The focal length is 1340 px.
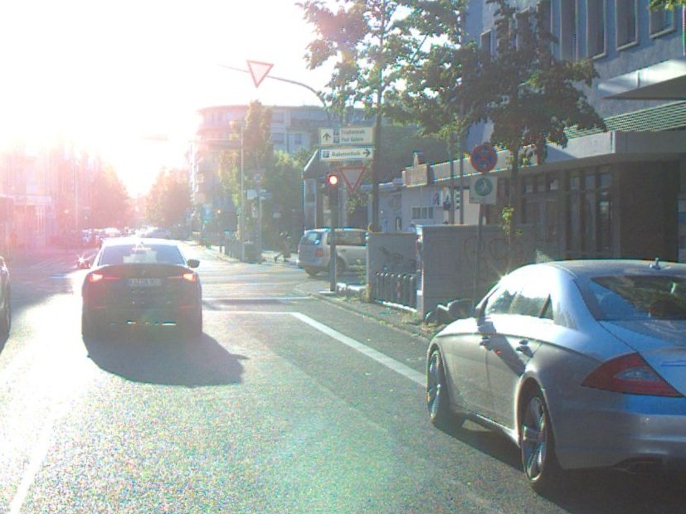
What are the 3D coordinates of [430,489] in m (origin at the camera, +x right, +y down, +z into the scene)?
(0.54, 1.37, 8.46)

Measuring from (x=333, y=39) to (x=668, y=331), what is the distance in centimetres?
2464

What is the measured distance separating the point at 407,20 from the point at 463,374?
2077 centimetres

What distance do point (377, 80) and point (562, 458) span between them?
79.0ft

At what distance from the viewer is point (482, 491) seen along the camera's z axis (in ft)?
27.5

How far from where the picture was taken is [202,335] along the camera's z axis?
2069cm

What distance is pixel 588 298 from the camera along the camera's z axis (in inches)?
337

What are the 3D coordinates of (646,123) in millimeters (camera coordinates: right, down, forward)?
(5883, -2484, 26926)

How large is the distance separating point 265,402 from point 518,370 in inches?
146

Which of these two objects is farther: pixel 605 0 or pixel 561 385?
pixel 605 0

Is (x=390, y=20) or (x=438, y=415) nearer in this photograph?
(x=438, y=415)

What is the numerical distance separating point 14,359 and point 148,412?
18.7ft

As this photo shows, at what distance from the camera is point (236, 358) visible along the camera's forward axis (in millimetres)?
16931

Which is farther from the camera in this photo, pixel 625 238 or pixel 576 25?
pixel 576 25

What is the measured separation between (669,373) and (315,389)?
6.41 m

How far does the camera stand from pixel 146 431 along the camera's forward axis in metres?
10.4

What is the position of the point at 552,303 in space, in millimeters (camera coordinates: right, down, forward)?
(1355, 288, 8971)

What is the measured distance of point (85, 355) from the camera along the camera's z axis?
1707 centimetres

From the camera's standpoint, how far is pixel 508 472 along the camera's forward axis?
9180 mm

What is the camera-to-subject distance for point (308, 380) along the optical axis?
47.3 ft

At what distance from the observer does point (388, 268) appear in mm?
29728

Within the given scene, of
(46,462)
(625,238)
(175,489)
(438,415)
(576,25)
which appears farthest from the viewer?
(576,25)

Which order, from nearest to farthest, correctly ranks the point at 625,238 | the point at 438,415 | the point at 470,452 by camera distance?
the point at 470,452
the point at 438,415
the point at 625,238
